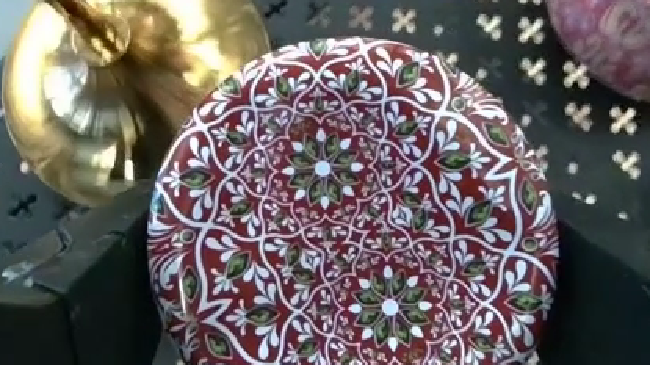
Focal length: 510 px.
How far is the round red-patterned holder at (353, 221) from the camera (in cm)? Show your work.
True span ≈ 6.1 cm
Edges: (149, 214), (553, 214)
Span in the image = 553 - 149 = 404 px
Depth = focal length · true span / span in the image = 510 · 6.1 / 404 = 7.7 cm
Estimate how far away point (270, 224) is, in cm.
7.7
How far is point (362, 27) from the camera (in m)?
0.131
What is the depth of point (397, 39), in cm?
13.0
